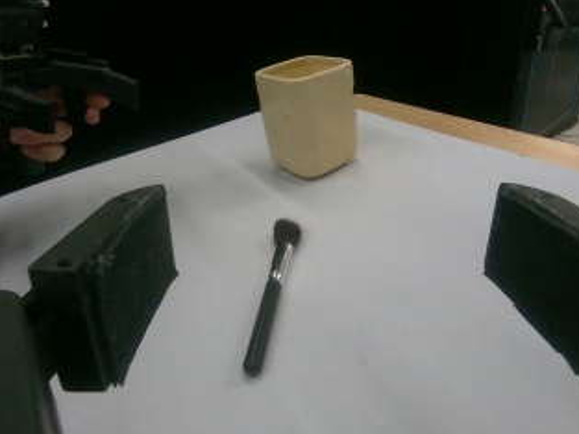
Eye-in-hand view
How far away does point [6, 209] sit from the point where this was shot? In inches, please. 19.5 in
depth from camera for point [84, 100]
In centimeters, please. 37.6 cm
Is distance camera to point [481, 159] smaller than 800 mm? yes
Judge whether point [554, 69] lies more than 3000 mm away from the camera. no
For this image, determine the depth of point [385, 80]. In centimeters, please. 130.6 cm
